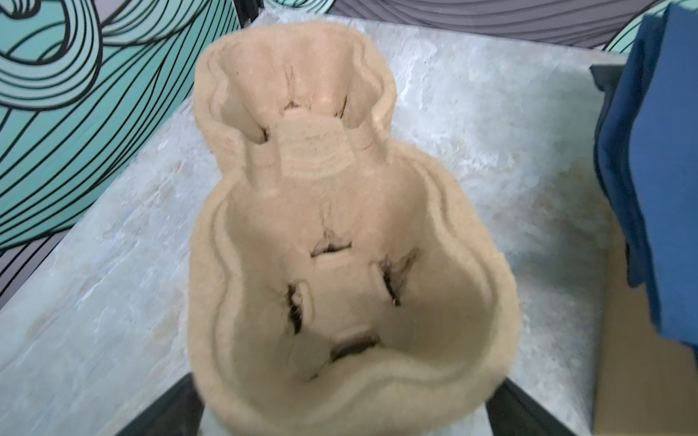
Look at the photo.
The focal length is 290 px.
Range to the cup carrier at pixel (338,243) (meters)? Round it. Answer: 0.14 meters.
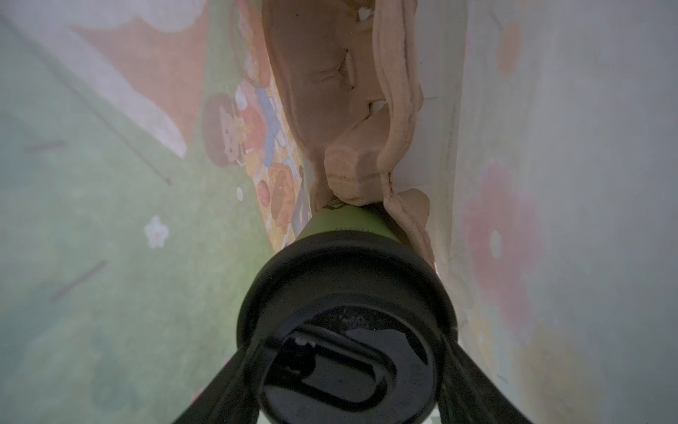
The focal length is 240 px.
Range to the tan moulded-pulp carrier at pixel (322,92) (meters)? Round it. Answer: 0.15 meters.
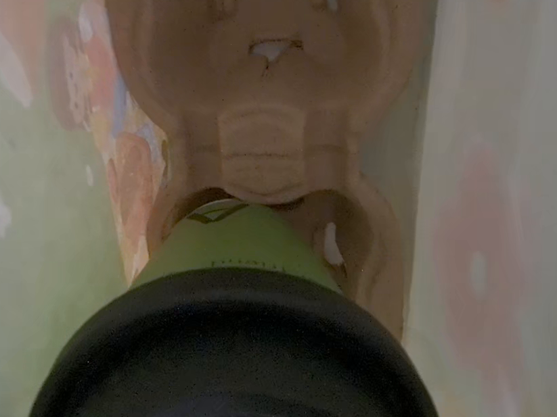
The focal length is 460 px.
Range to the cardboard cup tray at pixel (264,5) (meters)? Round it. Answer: 0.15 meters.
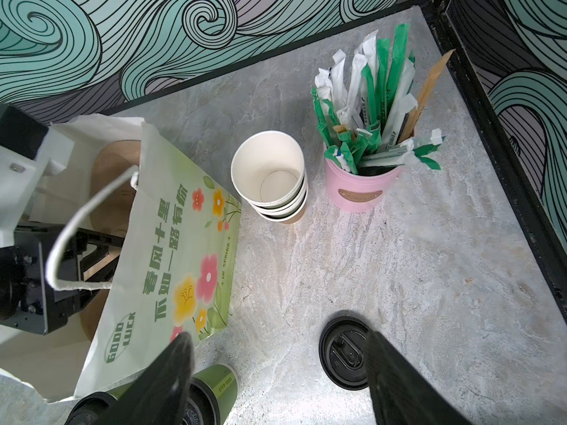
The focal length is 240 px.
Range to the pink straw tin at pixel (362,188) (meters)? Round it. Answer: 0.30 meters.
